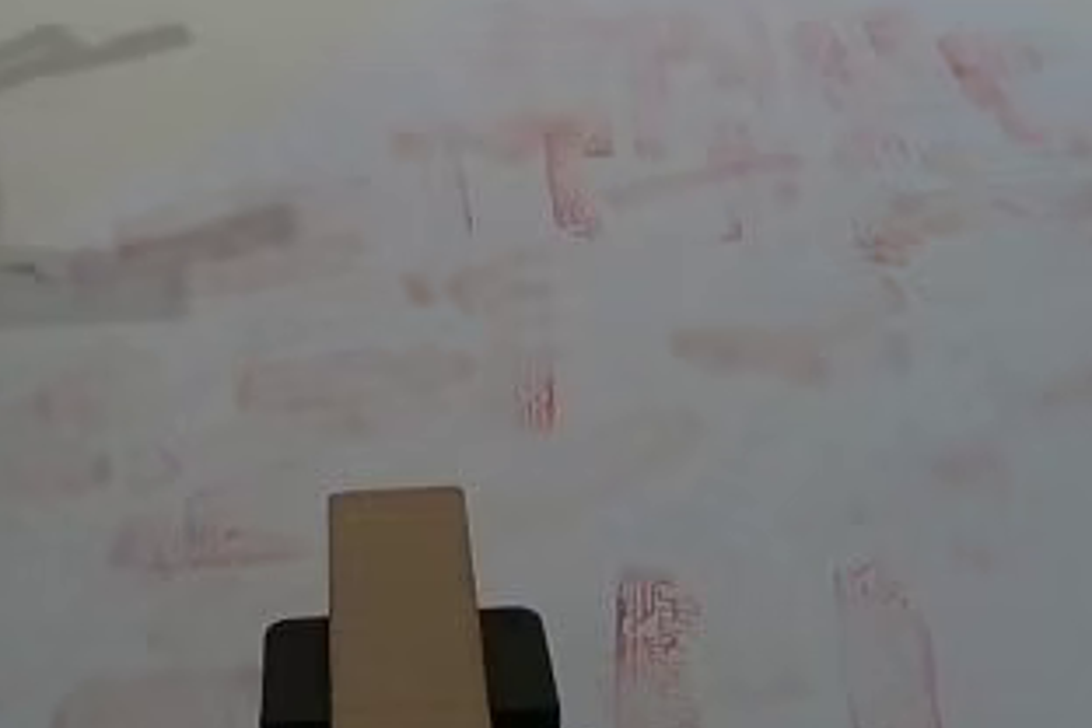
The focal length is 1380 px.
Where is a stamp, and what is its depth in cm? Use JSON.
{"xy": [411, 687], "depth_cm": 14.9}
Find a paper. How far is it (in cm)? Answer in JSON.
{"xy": [726, 232], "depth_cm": 27.6}
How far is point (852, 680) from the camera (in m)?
0.199
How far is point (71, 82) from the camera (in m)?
0.323
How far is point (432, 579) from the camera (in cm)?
15.9
